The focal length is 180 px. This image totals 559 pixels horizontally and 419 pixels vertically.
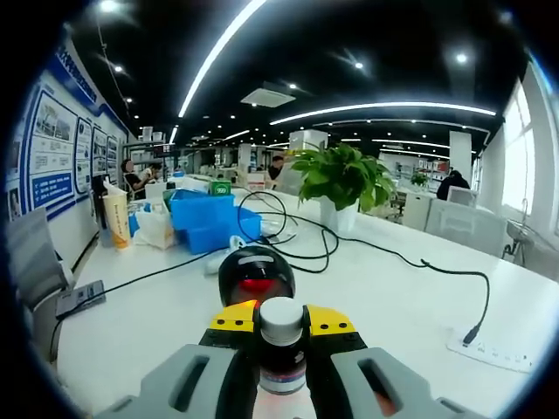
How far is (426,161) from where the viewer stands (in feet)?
13.089

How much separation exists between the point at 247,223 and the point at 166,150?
16.764ft

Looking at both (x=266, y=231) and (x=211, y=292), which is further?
(x=266, y=231)

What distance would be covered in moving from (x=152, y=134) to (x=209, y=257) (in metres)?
6.101

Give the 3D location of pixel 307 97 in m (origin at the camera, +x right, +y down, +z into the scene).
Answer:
(0.449, -2.675, 3.568)

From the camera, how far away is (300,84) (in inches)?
120.15

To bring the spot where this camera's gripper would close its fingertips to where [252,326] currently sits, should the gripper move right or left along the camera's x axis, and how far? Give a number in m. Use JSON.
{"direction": "left", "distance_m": 0.028}

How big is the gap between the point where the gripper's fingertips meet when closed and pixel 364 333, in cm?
19.2

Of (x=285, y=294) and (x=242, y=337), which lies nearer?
(x=242, y=337)

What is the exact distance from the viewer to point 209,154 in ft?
18.029

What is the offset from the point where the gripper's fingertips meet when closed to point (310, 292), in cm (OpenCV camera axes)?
(3.2, 9.5, 20.5)

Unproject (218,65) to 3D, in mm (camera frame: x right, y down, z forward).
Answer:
(-1243, -2694, 2318)

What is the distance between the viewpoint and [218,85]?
3074 mm

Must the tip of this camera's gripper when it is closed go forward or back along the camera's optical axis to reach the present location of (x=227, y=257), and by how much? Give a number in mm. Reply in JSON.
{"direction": "forward", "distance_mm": 76}

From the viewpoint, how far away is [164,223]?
0.435 metres

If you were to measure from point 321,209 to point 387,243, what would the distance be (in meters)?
0.274

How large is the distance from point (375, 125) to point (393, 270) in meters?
5.295

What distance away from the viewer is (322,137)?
506.4cm

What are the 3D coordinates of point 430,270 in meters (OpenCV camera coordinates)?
(0.386, 0.150, 0.377)

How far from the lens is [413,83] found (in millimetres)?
2026

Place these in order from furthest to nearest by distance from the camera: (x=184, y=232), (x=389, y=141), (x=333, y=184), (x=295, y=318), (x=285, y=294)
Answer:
(x=389, y=141), (x=333, y=184), (x=184, y=232), (x=285, y=294), (x=295, y=318)

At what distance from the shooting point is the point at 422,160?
410.8cm

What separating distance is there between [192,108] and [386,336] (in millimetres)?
5832

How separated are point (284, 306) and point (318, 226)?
0.626 m

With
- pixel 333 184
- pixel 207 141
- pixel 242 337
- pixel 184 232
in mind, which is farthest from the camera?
pixel 207 141

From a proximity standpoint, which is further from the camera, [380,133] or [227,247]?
[380,133]

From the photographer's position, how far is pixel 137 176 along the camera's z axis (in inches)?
98.69
